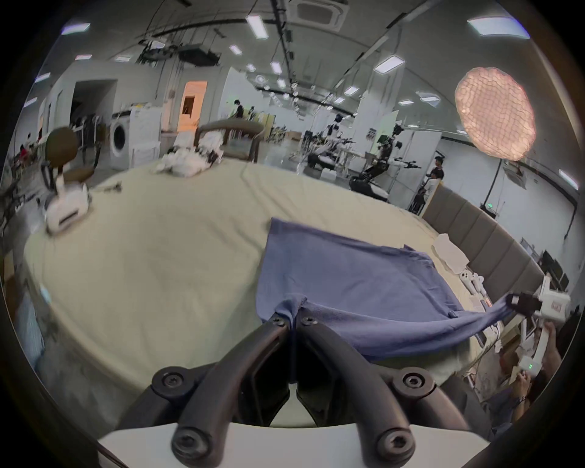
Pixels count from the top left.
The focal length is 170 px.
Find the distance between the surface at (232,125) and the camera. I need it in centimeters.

150.0 cm

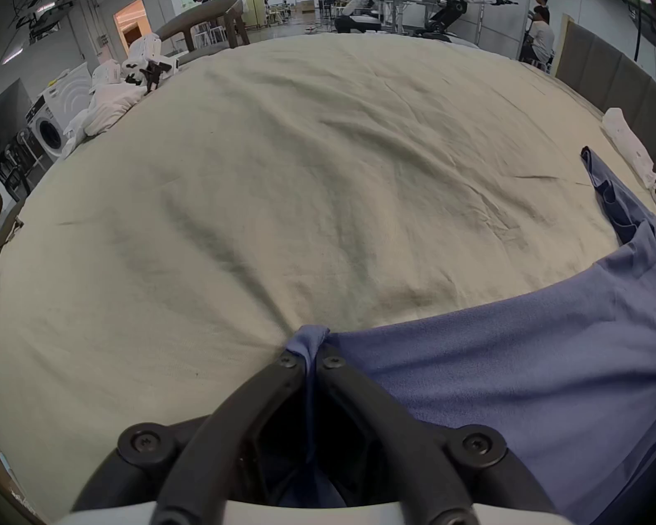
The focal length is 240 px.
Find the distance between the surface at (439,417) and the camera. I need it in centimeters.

8.3 cm

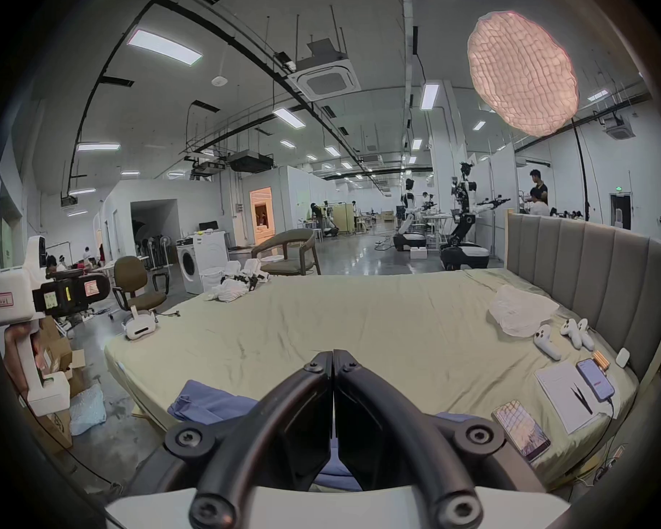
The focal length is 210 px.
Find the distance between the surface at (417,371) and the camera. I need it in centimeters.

44.0 cm

